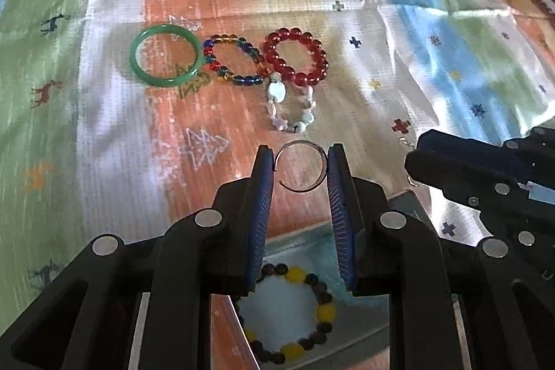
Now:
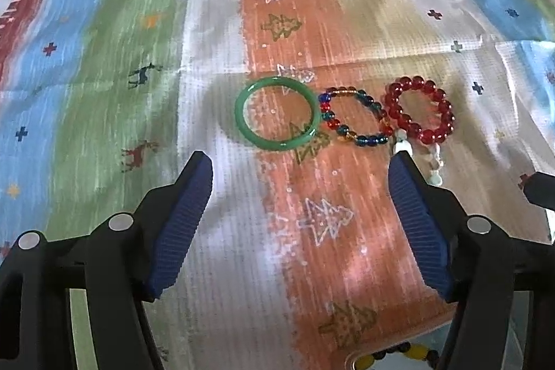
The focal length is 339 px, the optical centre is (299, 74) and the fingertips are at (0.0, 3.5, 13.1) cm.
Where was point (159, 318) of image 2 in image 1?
[59, 236]
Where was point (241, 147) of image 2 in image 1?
[133, 84]
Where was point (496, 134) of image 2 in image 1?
[371, 83]
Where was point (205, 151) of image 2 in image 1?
[101, 88]
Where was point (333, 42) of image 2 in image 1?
out of view
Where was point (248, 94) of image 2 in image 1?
[142, 39]
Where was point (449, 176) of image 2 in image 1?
[322, 116]
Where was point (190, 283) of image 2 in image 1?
[85, 202]
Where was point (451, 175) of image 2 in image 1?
[324, 116]
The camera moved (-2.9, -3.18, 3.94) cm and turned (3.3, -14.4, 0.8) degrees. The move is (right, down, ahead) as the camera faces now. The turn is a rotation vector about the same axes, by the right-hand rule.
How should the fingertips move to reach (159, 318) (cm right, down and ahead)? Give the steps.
In image 1: (59, 236)
Lens distortion: too large to triangulate
Depth ≈ 16.7 cm
Right of the camera ≈ -9.3 cm
Down from the camera ≈ 16.2 cm
From the fingertips = (right, down, depth) - fingertips = (-9.3, 16.2, 16.7) - (0.0, 3.5, 13.1) = (-9.3, 12.7, 3.6) cm
Between the fingers? no
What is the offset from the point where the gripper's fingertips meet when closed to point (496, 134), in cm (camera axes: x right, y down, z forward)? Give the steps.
In image 1: (371, 83)
Lens distortion: too large to triangulate
Depth ≈ 28.9 cm
Right of the camera ≈ 19.4 cm
Down from the camera ≈ 5.9 cm
From the fingertips = (right, down, depth) - fingertips = (19.4, 5.9, 28.9) - (0.0, 3.5, 13.1) = (19.4, 2.4, 15.8) cm
Between the fingers? no
